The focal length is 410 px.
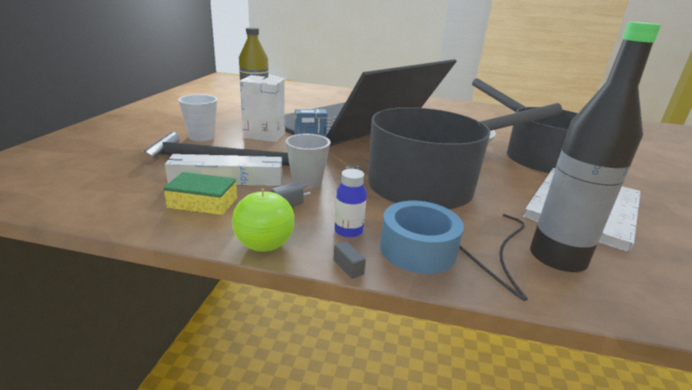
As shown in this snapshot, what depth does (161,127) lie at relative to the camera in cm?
93.3

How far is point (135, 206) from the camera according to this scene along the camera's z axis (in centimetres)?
61.7

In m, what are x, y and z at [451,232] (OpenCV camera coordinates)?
(0.134, 0.047, 0.515)

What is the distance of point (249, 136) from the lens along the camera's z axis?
89.7 centimetres

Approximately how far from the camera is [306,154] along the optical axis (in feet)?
2.176

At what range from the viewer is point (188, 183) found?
614 millimetres

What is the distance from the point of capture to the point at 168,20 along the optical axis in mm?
1180

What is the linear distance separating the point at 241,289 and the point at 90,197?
118.6 cm

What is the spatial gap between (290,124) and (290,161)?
30.3cm

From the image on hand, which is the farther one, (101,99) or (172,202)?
(101,99)

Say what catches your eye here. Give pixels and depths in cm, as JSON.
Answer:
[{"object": "cup", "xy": [307, 159], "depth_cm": 66.9}, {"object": "plug", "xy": [293, 193], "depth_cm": 62.8}, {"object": "hammer", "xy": [183, 148], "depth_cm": 77.7}]

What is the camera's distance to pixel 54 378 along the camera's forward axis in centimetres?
96.7

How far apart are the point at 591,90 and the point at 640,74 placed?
197.3cm

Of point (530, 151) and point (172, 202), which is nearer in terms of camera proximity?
point (172, 202)

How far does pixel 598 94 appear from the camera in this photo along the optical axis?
0.469m

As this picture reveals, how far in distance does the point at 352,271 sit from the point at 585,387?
1364 mm

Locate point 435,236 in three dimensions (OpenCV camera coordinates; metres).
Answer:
(0.111, 0.051, 0.505)
